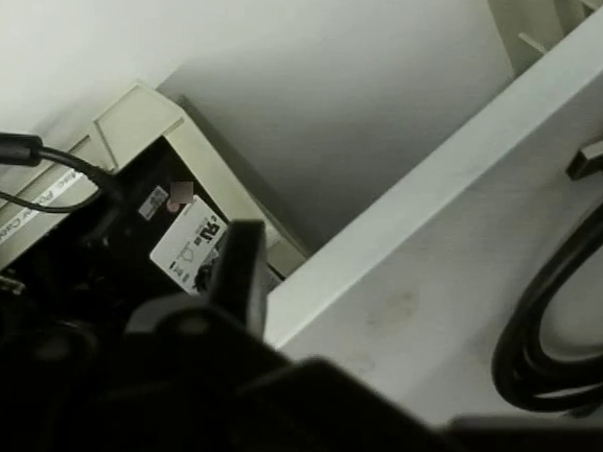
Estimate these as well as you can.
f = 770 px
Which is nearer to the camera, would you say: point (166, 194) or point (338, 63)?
point (166, 194)
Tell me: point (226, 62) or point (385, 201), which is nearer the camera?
point (385, 201)
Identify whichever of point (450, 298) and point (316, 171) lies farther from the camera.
point (316, 171)
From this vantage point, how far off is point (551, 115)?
0.211 m
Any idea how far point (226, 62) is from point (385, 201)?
0.336 m
